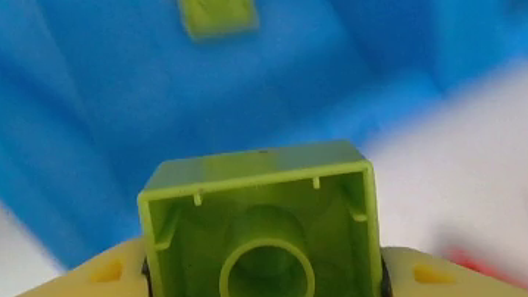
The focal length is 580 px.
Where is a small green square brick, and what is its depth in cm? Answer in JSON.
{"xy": [262, 237], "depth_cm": 7.9}
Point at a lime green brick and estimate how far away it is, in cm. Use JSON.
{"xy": [216, 5], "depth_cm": 26.3}
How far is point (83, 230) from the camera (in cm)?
17.9
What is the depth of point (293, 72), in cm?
26.4
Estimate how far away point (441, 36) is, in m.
0.185
